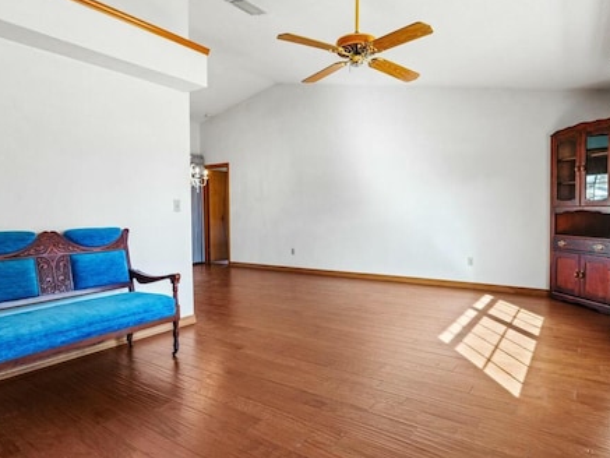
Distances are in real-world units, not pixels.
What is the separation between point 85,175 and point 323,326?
2.53 m

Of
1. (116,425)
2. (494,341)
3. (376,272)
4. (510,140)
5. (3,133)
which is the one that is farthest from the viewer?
(376,272)

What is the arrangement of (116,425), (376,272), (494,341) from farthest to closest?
1. (376,272)
2. (494,341)
3. (116,425)

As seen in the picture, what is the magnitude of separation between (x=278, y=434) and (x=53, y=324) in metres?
1.55

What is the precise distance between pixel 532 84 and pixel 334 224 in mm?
3600

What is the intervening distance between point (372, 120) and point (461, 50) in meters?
2.50

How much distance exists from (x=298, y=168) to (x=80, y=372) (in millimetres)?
5180

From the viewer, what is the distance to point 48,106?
126 inches

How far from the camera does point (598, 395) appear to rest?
8.31ft

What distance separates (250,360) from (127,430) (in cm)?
110

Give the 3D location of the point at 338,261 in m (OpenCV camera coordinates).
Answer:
(0.59, 0.57, 7.21)

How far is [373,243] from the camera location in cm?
679

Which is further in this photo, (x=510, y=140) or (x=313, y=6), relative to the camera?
(x=510, y=140)

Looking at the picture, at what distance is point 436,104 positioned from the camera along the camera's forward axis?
602 centimetres

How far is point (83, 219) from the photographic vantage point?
3.47m

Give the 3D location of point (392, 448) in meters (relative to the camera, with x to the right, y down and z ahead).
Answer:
(0.43, 1.07, 2.03)

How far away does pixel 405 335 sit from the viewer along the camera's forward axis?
3.80m

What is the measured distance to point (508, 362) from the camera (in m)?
3.10

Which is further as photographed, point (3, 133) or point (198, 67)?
point (198, 67)

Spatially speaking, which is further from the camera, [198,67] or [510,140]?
[510,140]

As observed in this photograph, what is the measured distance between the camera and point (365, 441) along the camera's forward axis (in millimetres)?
2099

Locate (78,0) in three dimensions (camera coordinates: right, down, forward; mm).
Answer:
(-1643, -1664, 3050)

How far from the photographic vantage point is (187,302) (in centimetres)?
424
